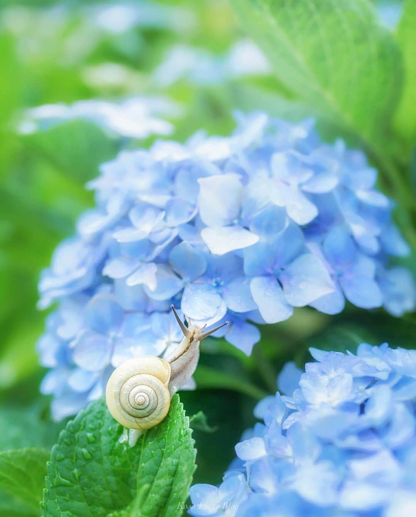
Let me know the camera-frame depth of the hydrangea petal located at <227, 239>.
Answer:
9.8 inches
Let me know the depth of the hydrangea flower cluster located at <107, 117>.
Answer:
12.8 inches
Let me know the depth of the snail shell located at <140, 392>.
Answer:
9.2 inches
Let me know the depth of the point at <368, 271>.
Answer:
10.5 inches
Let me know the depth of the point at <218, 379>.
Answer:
11.0 inches
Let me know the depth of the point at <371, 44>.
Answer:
11.7 inches
